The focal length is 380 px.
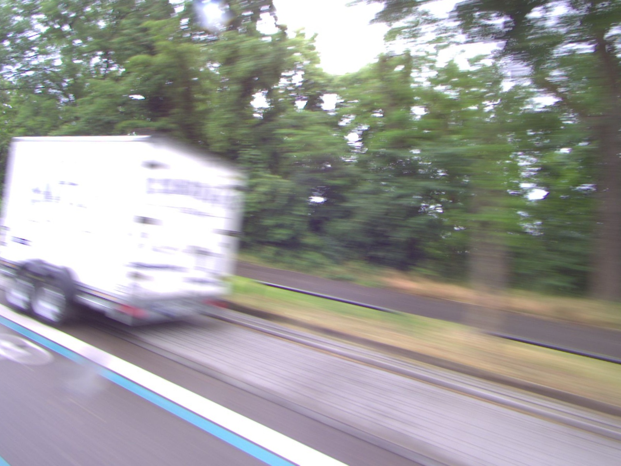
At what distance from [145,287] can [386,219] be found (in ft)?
30.2

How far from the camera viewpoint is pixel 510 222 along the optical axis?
19.0 feet

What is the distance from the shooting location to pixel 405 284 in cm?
1159

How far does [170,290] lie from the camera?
5.21 metres

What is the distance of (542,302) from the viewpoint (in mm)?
10252

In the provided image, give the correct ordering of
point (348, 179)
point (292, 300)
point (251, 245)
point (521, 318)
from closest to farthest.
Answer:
point (292, 300)
point (521, 318)
point (348, 179)
point (251, 245)

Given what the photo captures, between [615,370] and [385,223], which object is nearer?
[615,370]

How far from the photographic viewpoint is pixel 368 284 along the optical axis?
468 inches

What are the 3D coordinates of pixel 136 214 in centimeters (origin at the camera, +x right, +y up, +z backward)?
(-210, 21, -465)

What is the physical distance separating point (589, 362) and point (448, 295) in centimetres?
521

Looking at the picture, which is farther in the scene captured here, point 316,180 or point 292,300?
point 316,180

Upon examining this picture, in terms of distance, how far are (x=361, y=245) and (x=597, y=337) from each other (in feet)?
23.5

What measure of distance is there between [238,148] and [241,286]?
1002cm

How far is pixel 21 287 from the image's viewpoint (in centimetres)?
542

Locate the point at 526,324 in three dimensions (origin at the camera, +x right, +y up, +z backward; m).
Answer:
(4.86, -1.98, -8.58)

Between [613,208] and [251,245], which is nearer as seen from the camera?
[613,208]

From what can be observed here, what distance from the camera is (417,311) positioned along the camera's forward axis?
880 cm

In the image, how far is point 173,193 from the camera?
5.12 metres

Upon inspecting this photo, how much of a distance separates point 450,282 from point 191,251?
32.0ft

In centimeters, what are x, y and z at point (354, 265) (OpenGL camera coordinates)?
(151, -108, -1326)

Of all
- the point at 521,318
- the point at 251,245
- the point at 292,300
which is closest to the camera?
the point at 292,300

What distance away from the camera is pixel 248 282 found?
956cm

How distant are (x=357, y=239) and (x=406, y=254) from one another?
1.71 meters
